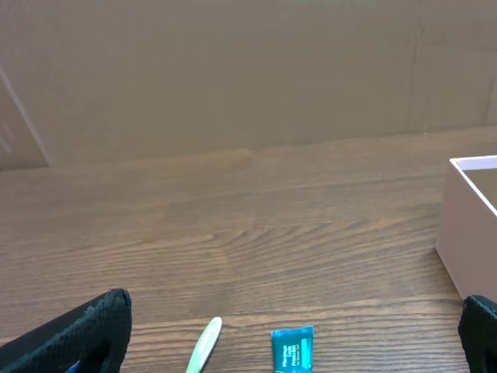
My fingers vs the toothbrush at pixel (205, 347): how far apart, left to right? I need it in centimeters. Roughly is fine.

7 to the left

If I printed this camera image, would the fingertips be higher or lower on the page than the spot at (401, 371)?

higher

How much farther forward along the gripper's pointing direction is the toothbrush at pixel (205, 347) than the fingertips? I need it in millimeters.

110

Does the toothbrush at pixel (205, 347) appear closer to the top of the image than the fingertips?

no

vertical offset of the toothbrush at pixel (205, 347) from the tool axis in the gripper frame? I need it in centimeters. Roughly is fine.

16 down

